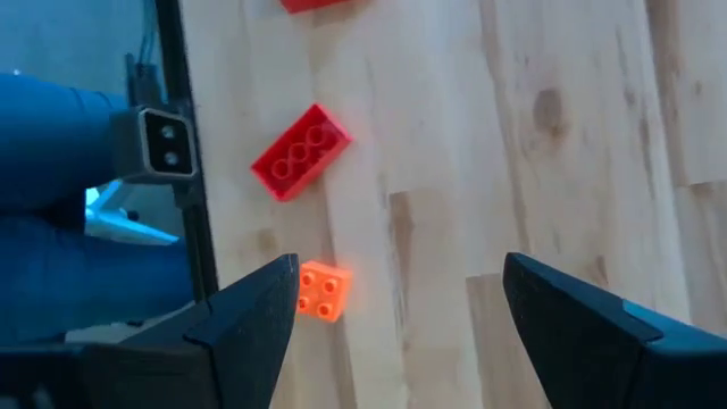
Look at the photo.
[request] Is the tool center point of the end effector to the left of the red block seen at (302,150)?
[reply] no
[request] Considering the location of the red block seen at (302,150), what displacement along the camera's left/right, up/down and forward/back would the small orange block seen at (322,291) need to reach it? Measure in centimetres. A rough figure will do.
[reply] left: 1 cm; up: 9 cm; forward: 0 cm
